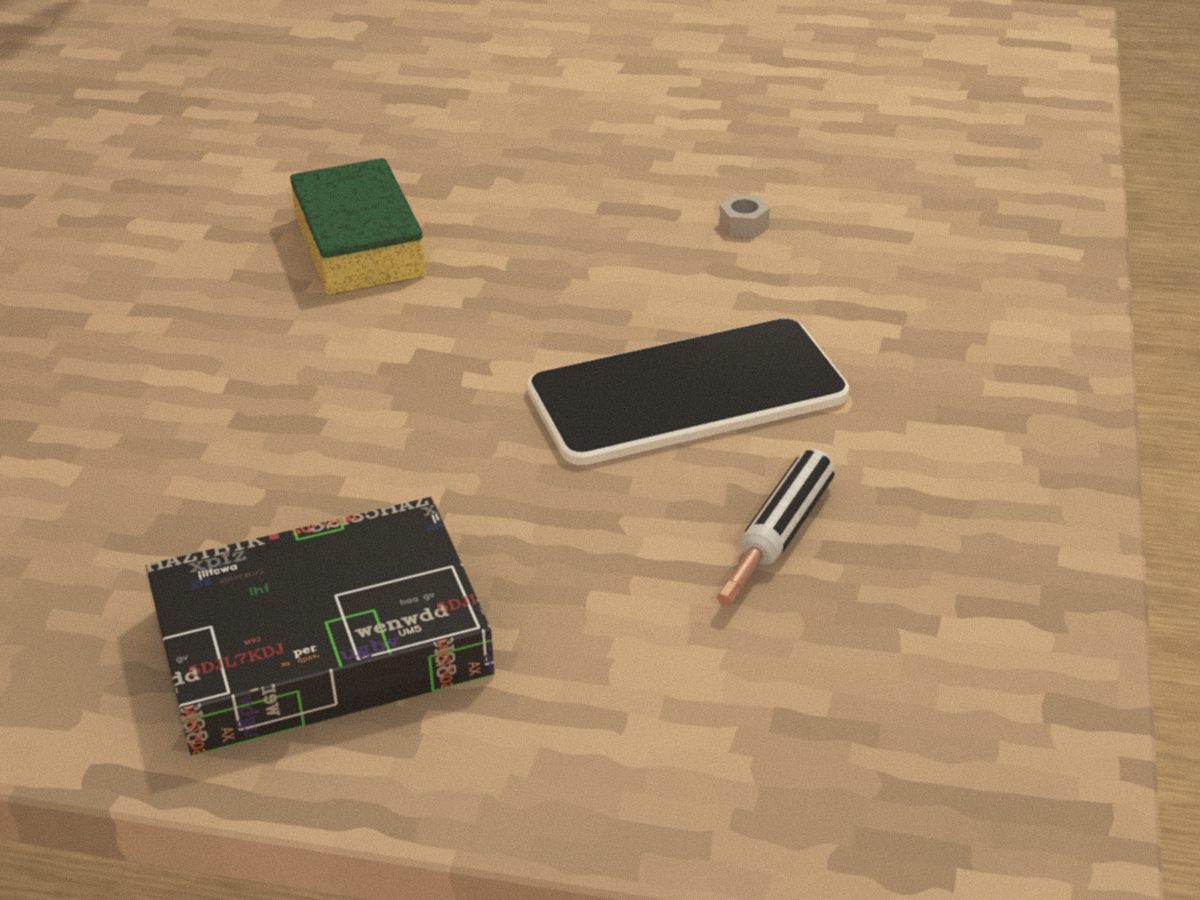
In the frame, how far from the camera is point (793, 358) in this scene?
0.93 meters

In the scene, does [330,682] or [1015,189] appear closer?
[330,682]

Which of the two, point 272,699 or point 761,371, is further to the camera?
point 761,371

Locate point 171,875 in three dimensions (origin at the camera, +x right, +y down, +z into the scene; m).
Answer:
(-0.406, 0.403, 1.676)

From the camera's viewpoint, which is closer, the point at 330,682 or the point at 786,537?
the point at 330,682

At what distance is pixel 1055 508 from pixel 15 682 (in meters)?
0.48

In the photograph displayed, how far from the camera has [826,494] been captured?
85.7 cm

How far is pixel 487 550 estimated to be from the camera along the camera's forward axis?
2.719ft

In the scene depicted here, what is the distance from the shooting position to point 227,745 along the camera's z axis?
2.410 ft

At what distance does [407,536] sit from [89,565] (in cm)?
15.5

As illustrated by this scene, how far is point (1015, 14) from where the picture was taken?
1266 millimetres

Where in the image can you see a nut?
(744, 216)

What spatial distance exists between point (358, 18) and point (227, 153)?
204mm

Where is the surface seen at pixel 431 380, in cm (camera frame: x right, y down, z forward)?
(-8.9, -3.7, 93.3)

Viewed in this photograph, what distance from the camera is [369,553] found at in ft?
2.58

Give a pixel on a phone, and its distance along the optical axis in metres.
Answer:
[685, 390], 0.910 metres

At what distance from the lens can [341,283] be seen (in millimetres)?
992

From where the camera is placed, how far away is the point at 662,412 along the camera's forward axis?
2.939 feet

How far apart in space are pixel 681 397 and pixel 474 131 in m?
0.32
